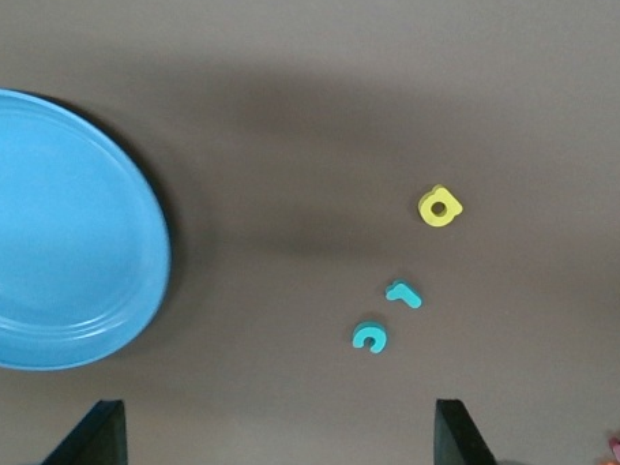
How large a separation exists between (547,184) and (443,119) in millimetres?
88

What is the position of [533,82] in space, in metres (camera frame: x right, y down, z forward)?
(0.140, -0.094, 0.325)

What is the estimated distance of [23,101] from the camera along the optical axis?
30.4 cm

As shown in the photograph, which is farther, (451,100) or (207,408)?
(207,408)

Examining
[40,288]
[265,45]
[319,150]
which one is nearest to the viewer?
[265,45]

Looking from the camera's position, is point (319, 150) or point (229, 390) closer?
point (319, 150)

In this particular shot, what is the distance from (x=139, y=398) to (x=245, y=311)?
0.119 meters

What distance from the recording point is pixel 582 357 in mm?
416

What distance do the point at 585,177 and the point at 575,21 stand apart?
0.103 metres

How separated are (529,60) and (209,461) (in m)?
0.395

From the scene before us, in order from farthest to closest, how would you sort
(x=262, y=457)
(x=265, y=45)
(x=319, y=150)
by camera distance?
1. (x=262, y=457)
2. (x=319, y=150)
3. (x=265, y=45)

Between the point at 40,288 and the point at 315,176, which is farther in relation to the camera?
the point at 40,288

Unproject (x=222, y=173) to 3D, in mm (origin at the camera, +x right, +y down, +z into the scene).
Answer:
(-57, -39, 347)

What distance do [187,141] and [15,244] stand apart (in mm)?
141

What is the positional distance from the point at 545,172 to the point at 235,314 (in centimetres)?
23.9

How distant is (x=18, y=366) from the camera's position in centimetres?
37.4

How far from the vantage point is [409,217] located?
0.362 m

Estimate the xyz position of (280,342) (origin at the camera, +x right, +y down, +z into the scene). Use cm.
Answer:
(-2.3, 8.3, 40.3)

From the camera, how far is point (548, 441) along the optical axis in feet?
1.481

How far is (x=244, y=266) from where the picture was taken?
0.375m

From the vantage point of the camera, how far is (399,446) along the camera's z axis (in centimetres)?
45.0

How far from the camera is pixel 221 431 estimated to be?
0.439m

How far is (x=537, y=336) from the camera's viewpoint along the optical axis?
0.406 m
